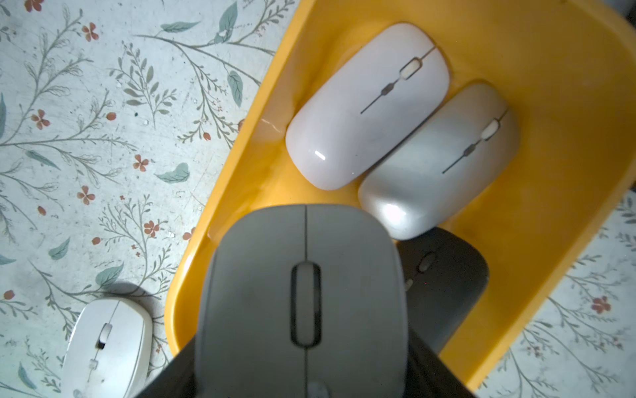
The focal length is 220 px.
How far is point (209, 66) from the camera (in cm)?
16.8
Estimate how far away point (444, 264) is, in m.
0.136
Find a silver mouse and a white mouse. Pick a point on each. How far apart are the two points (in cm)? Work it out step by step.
Silver mouse: at (455, 154), depth ≈ 13.4 cm
White mouse: at (387, 89), depth ≈ 12.8 cm
Gap across the image ≈ 5.5 cm
Depth gap = 13.4 − 12.8 = 0.6 cm
Total distance = √(gap across the image² + depth gap²) = √(5.5² + 0.6²) = 5.5 cm
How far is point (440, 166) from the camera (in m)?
0.135
